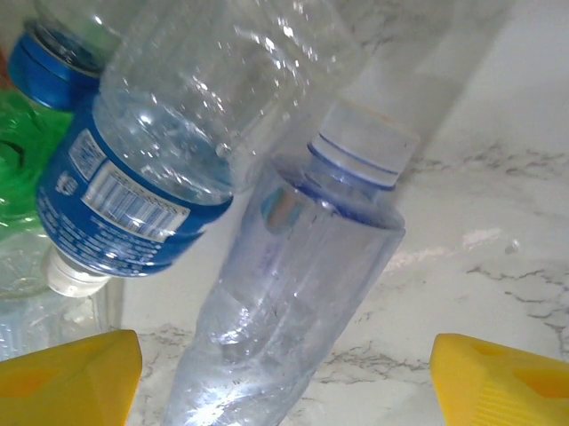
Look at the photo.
1. In terms of horizontal position, does the gripper sit left of the blue-labelled bottle at [134, 200]?
no
2. Pick the green bottle at [17, 146] as your reference: is the blue-labelled bottle at [134, 200] to the left or to the right in the frame?
right
3. To move away from the green bottle at [17, 146], should the gripper go up or down in the image?
down
